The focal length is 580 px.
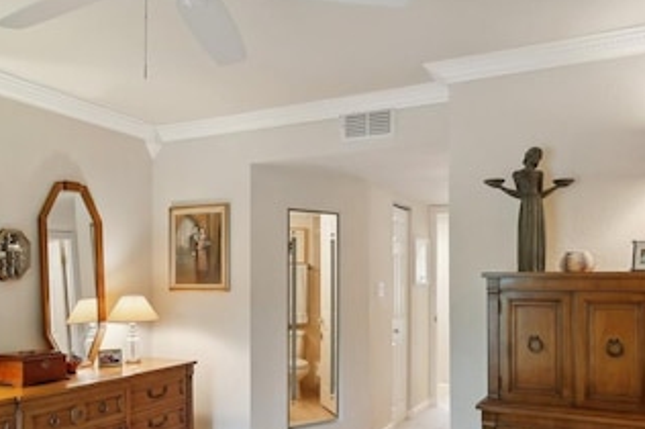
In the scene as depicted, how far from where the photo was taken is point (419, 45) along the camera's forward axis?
3.10 m

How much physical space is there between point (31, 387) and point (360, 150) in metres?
2.43

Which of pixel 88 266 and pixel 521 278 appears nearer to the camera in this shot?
pixel 521 278

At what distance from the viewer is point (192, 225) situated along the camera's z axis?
4.33m

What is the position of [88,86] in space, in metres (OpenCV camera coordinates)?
(-1.44, -0.76, 3.58)

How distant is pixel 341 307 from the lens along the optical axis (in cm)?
463

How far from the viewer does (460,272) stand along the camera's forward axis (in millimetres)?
3286

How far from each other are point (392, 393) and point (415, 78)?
3004 millimetres

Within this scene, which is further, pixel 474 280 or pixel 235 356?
pixel 235 356

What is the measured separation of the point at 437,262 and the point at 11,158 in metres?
4.65

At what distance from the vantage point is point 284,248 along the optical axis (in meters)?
4.44

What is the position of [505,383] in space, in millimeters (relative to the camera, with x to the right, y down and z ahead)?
(819, 773, 2648)

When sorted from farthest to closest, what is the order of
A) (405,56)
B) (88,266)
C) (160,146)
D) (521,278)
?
(160,146) > (88,266) > (405,56) > (521,278)

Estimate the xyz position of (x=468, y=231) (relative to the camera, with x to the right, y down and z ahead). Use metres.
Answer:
(0.79, 0.11, 3.30)

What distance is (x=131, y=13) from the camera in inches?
104

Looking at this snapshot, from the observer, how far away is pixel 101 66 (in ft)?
10.7

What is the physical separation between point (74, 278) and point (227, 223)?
1.13 m

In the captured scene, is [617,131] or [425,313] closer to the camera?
[617,131]

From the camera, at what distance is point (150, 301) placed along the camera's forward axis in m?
4.38

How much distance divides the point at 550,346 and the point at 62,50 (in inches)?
108

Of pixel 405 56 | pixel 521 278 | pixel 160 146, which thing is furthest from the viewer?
pixel 160 146

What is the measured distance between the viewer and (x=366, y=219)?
501 cm

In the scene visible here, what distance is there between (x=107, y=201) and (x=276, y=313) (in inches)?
58.2
